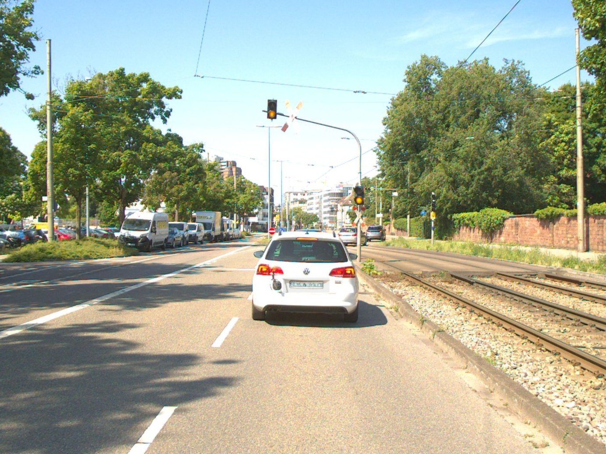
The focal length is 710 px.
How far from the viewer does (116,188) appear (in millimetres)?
52325

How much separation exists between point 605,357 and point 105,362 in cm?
599

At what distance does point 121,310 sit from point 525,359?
23.8 feet

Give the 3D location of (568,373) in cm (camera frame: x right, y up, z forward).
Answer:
(288, -152, 759)

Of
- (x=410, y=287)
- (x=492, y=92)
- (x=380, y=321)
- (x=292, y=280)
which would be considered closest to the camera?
(x=292, y=280)

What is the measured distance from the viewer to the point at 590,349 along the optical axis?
364 inches

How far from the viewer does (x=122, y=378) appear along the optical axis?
700cm

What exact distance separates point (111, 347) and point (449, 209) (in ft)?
200

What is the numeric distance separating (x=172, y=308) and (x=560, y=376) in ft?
24.8

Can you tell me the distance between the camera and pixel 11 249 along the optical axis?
4146cm

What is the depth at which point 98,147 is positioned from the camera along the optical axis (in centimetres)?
3896

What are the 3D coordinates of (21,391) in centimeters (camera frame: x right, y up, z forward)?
(-256, -142, 645)

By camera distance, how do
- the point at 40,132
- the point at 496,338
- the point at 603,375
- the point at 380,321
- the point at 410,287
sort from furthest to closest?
the point at 40,132 → the point at 410,287 → the point at 380,321 → the point at 496,338 → the point at 603,375

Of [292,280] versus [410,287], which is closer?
[292,280]

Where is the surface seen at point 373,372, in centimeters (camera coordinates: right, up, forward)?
(75, -146, 742)

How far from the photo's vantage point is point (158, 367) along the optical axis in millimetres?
7611

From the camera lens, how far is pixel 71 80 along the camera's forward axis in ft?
134

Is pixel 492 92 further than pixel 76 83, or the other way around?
pixel 492 92

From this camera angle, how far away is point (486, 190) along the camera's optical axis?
219 feet

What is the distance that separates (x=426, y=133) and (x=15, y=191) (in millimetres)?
44300

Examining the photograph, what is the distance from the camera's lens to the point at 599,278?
20.3 m

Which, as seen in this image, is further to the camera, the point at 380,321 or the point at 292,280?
the point at 380,321

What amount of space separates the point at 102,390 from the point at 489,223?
5000 centimetres
